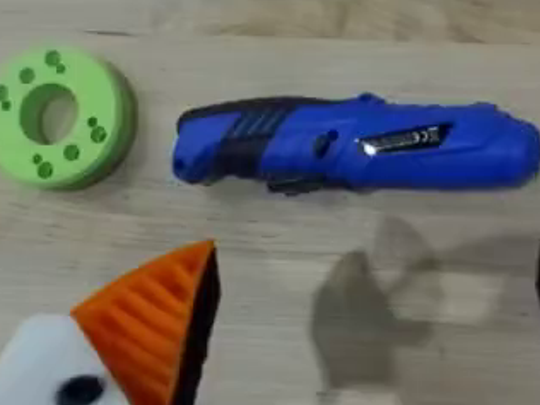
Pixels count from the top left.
Give me the depth of the blue screwdriver at (358, 146). -> 32.9 cm
Based on this photo, what's the distance between the blue screwdriver at (358, 146) and pixel (363, 311)? -> 9.8 cm
Based on this photo, what's the distance between pixel (200, 48) and pixel (354, 74)? -> 9.9 cm
Guess how far pixel (200, 48) is from the lens. -> 40.5 cm
how far away is pixel (60, 67) from pixel (339, 305) -> 22.2 cm
How far is pixel (354, 74) from me, looking through this camera? -> 37.8 cm
